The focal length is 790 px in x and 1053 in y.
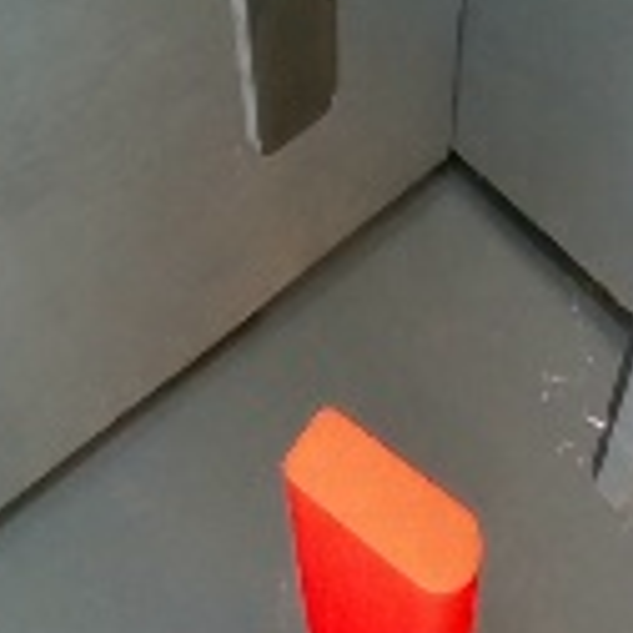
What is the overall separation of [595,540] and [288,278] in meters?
0.161

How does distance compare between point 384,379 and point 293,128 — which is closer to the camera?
point 293,128

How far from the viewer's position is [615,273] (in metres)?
0.343

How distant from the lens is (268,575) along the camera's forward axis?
0.296 m

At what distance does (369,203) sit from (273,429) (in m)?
0.101

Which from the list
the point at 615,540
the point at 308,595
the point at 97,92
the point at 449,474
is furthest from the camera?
the point at 97,92

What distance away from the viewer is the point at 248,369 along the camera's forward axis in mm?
350

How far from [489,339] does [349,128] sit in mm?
100

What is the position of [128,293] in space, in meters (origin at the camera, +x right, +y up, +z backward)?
(-0.077, 0.006, -0.335)

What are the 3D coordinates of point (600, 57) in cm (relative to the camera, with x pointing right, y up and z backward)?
(12.8, 8.7, -35.4)

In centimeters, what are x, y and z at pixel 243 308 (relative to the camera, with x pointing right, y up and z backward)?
(-3.2, 0.2, -35.7)

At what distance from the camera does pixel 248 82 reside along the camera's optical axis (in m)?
0.162

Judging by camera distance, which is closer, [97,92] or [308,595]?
[308,595]

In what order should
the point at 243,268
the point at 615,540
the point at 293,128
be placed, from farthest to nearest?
the point at 243,268, the point at 615,540, the point at 293,128

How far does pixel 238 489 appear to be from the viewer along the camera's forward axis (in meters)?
0.318

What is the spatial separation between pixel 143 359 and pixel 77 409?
0.030 meters

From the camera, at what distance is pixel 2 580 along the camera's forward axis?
305 mm

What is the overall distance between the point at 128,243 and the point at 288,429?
0.087 m

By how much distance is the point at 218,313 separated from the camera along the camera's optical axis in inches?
13.83

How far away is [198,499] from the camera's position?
317mm

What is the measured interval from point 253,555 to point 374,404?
0.071 metres

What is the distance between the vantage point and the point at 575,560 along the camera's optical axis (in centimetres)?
28.8

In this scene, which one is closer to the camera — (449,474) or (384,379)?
(449,474)
